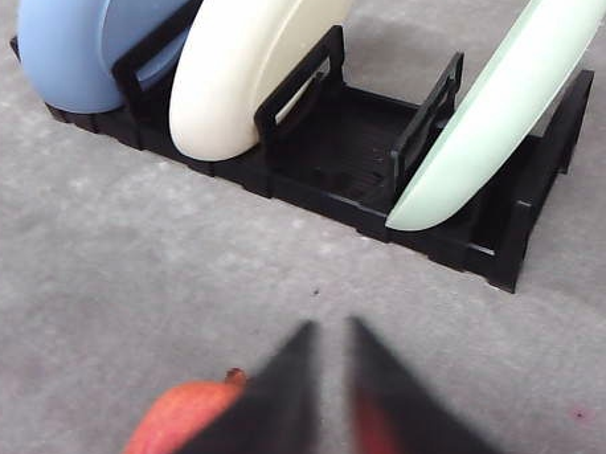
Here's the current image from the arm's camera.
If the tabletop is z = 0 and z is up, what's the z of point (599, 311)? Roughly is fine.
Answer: 0mm.
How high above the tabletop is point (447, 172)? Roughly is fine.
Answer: 118mm.
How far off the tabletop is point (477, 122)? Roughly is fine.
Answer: 143mm.
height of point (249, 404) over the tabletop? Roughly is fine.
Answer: 218mm.
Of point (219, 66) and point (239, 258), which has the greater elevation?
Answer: Point (219, 66).
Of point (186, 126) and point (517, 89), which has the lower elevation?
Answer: Point (186, 126).
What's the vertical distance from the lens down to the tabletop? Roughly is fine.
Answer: 315mm.
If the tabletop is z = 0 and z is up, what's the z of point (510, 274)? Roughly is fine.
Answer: 17mm.
